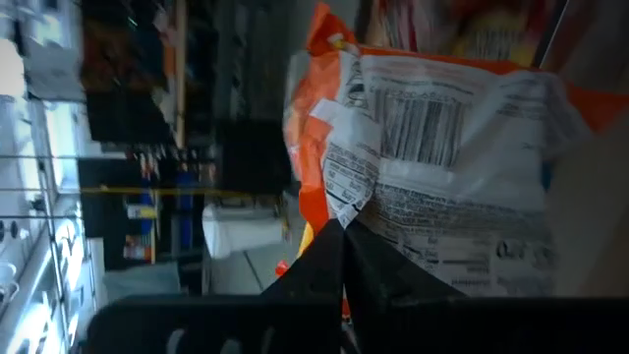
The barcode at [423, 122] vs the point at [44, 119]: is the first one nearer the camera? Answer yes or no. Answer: yes
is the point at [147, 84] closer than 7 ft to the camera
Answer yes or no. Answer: no
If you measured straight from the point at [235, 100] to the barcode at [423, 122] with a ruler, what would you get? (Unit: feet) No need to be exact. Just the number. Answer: 10
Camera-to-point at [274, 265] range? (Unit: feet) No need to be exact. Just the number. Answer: 9
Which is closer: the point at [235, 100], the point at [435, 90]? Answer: point at [435, 90]
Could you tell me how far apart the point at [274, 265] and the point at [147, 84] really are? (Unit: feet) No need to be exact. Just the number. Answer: 6
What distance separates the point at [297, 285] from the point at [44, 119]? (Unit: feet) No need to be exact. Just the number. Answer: 15
